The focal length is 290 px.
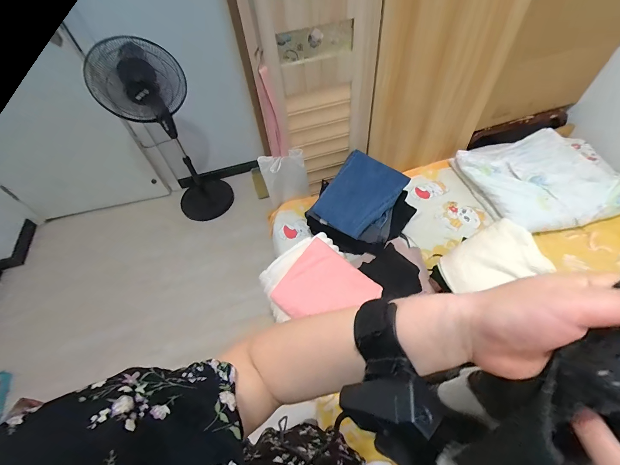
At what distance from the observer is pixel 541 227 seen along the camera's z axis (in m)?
1.07

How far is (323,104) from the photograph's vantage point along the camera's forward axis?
3.122 ft

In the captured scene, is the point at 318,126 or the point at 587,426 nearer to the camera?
the point at 587,426

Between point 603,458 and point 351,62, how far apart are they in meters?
0.94

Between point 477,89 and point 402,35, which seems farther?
point 477,89

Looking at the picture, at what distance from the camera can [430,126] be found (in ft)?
3.76

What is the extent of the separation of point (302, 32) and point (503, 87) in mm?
920

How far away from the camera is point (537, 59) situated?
1146 millimetres

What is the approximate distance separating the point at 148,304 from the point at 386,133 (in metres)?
1.34

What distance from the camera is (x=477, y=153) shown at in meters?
1.24

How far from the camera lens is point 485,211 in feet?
3.71

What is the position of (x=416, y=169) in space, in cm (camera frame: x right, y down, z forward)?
(46.1, -27.3, 127.7)

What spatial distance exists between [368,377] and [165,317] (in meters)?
1.58

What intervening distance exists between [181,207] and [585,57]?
2.02m

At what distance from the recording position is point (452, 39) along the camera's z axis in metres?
0.89

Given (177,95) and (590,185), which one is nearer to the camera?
(590,185)

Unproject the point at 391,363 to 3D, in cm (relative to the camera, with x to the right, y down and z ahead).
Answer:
(6.0, 9.6, 21.6)

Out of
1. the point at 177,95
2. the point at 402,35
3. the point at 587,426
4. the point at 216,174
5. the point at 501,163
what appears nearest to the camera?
the point at 587,426

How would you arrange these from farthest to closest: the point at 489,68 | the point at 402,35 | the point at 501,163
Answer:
the point at 501,163, the point at 489,68, the point at 402,35

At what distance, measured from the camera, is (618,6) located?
40.56 inches

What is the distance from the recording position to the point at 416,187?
1.22m

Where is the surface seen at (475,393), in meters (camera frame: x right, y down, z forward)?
(0.152, 0.148, 0.270)

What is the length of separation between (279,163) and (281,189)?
4.47 inches
